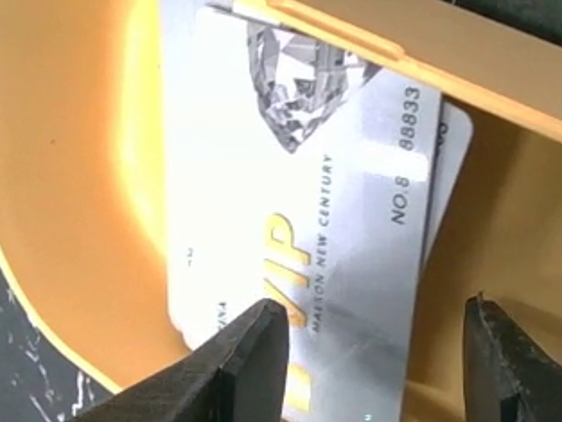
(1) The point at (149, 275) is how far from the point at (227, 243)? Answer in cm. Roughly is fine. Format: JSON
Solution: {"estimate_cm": 5}
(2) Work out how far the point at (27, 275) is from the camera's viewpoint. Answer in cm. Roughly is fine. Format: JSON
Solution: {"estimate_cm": 20}
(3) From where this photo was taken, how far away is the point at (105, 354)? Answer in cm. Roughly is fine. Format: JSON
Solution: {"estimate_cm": 19}
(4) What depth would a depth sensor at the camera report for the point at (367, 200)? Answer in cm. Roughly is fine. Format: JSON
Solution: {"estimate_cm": 14}
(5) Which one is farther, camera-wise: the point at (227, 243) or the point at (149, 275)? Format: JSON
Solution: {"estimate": "point at (149, 275)"}
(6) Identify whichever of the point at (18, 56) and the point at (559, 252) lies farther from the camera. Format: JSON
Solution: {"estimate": "point at (18, 56)"}
